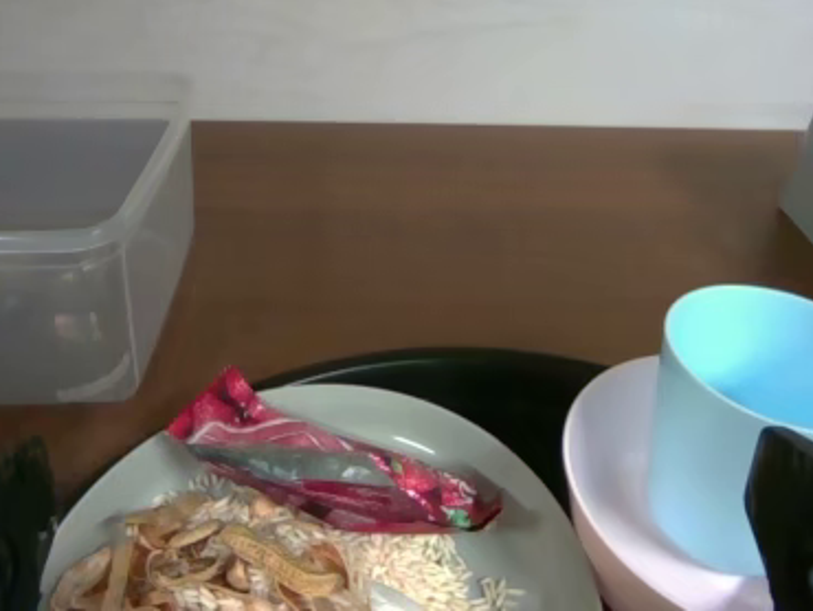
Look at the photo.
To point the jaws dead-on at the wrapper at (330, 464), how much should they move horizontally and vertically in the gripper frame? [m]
0.029 m to the left and 0.131 m down.
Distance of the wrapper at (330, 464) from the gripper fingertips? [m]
About 0.187 m.
